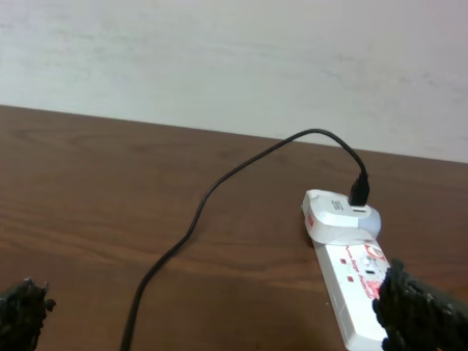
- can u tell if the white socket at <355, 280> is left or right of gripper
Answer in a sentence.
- The white socket at <355, 280> is positioned to the gripper's right.
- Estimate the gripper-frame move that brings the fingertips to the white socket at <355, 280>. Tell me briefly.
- It's 13.5 cm right, 12.9 cm down and 16.4 cm forward.
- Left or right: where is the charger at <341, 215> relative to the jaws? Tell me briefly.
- The charger at <341, 215> is positioned to the gripper's right.
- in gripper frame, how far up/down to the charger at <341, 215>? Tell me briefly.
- The gripper should go 9.2 cm down.
